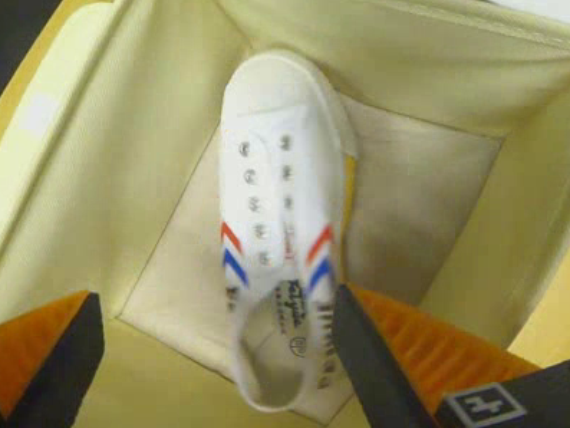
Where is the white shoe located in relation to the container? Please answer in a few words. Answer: Inside the container.
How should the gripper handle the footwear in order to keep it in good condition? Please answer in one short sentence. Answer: It should grasp the shoe gently with clean fingers to avoid crushing or soiling it.
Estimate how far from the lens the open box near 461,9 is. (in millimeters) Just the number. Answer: 148
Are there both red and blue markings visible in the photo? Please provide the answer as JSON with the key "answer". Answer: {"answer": "yes"}
